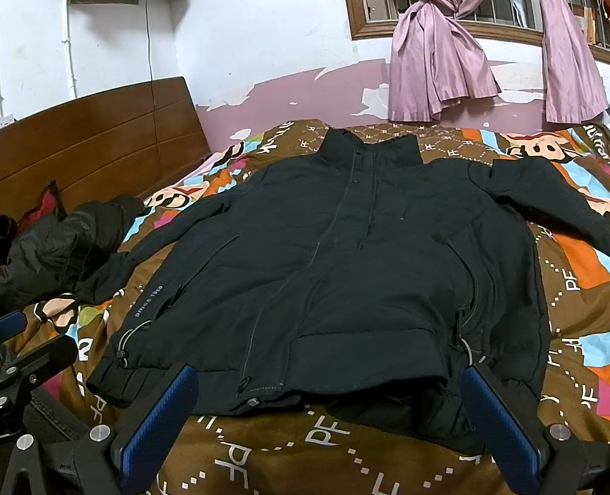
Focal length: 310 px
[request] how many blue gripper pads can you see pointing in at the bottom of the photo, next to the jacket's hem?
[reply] two blue pads
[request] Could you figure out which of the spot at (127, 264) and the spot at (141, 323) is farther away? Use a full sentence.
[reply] Of the spot at (127, 264) and the spot at (141, 323), the one farther from the camera is the spot at (127, 264).
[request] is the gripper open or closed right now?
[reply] the gripper is open, with its two fingers wide apart.
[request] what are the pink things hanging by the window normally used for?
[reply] they're curtains, used to cover the window and block out light.
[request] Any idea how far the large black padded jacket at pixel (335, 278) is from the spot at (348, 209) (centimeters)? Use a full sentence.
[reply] The distance of the large black padded jacket at pixel (335, 278) from the spot at (348, 209) is about 30.2 centimeters.
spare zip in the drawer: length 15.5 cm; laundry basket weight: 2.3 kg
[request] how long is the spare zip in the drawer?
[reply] 15.5 cm
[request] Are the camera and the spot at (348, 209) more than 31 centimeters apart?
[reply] Yes.
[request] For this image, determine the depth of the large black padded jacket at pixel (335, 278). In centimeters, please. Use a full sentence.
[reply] Along the camera's viewing axis, the large black padded jacket at pixel (335, 278) is 24.3 centimeters out.
